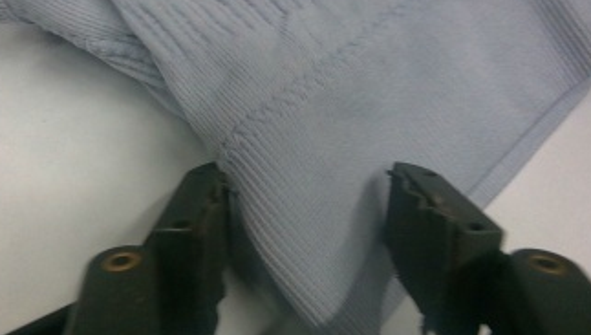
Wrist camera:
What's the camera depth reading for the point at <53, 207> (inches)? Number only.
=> 4.1
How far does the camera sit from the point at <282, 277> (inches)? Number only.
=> 3.3
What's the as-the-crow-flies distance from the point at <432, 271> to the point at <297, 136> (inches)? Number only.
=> 1.7
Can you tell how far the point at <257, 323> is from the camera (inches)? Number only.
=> 3.9
